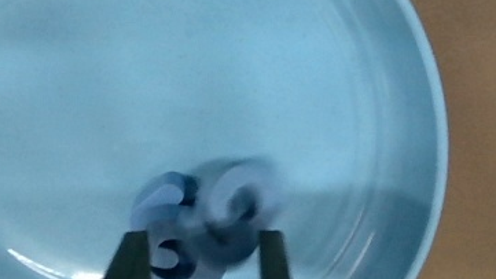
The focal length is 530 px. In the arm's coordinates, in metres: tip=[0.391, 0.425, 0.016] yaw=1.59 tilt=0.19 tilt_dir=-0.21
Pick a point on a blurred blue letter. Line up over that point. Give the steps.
Blurred blue letter: at (208, 220)
Going straight down, the gripper lands at: (203, 257)
Error right in the picture ≈ 0.001 m
Error up in the picture ≈ 0.009 m
Picture right, in the arm's axes = (cos(yaw), sin(yaw)) = (cos(1.59), sin(1.59)) = (-0.019, 1.000)
Picture up, in the arm's axes = (-sin(yaw), cos(yaw)) = (-1.000, -0.019)
Move = error right × picture right + error up × picture up = 0.001 × (-0.019, 1.000) + 0.009 × (-1.000, -0.019) = (-0.009, 0.001) m
Goal = tip + move = (0.391, 0.425) + (-0.009, 0.001) = (0.382, 0.426) m
Distance to move = √((-0.009)² + 0.001²) = 0.009 m
Lined up already (within 0.02 m)? 0.009 < 0.02, so yes
